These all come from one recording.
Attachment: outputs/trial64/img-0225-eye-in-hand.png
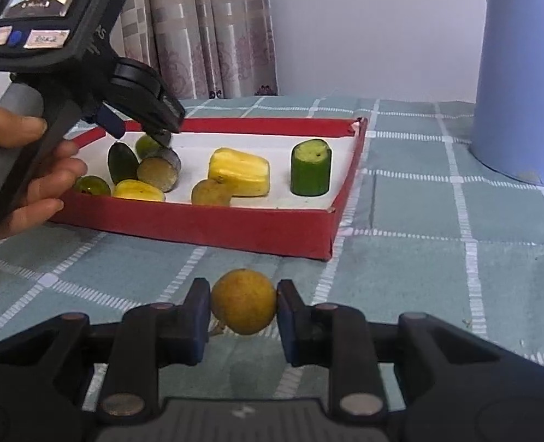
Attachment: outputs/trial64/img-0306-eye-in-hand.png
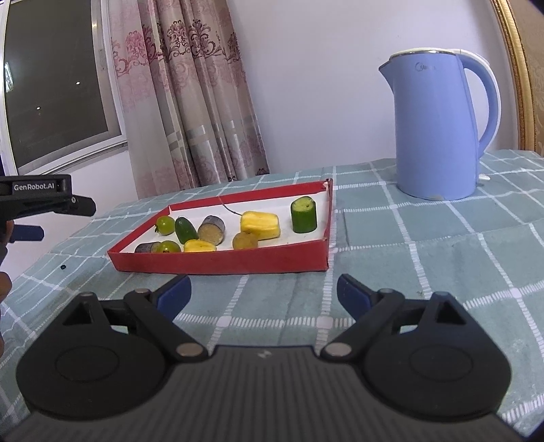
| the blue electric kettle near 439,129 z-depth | 284 millimetres. |
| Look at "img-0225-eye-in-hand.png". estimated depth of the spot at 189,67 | 965 millimetres. |
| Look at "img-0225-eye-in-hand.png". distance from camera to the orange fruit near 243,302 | 129 millimetres. |
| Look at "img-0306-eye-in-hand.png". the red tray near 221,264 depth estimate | 265 millimetres. |
